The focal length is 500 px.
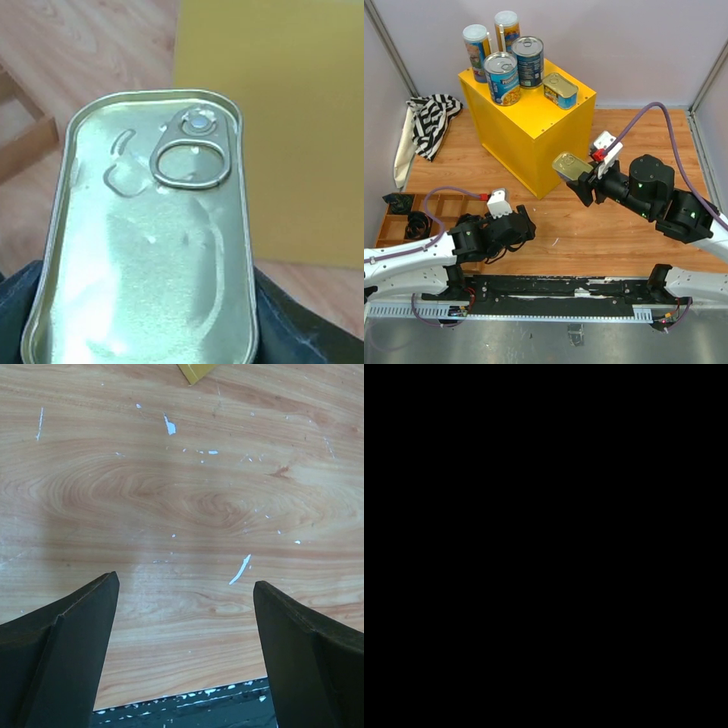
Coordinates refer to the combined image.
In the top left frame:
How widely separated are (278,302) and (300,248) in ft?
1.296

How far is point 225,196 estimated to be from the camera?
0.134 meters

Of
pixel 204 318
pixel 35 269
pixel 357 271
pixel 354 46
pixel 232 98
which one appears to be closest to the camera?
pixel 204 318

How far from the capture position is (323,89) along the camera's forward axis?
29.0cm

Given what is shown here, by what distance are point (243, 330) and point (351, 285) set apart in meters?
0.451

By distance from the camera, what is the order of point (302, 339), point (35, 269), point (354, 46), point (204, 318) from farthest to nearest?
point (354, 46)
point (35, 269)
point (204, 318)
point (302, 339)

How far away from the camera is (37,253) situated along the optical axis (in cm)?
50.8

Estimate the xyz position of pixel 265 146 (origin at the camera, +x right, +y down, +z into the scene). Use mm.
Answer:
(57, -24, 344)

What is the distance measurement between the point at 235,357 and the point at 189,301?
1.6 cm

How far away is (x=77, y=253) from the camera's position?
12.5 centimetres

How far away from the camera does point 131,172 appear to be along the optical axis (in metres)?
0.140

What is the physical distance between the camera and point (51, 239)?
0.421ft

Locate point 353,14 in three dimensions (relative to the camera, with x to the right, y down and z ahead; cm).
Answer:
(8.1, -7.9, 24.3)

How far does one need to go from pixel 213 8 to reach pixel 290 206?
0.215 meters

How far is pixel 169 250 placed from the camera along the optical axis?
12.4 cm

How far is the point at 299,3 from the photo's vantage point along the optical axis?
0.786 ft

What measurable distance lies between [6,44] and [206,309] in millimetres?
609

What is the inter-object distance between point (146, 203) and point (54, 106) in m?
0.497

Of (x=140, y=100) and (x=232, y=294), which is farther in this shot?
(x=140, y=100)

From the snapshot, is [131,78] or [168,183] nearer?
[168,183]

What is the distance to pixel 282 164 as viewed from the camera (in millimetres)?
362

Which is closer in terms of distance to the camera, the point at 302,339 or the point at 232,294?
the point at 302,339

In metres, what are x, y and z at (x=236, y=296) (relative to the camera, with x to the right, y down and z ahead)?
(0.013, 0.027, 0.116)
